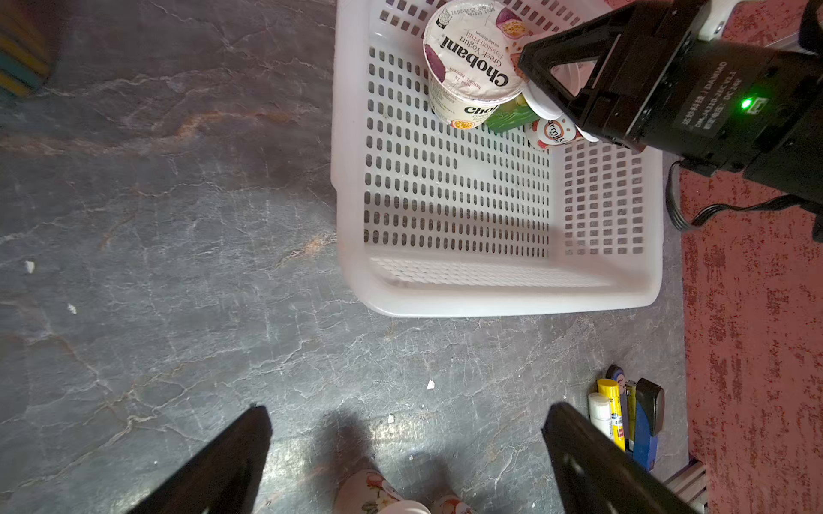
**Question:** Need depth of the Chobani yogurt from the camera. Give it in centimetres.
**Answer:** approximately 24.4 cm

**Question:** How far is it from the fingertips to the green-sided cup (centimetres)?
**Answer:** approximately 28.8 cm

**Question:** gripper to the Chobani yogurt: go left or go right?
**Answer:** right

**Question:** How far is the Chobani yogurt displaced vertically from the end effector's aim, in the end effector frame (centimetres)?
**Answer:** up: 11.7 cm

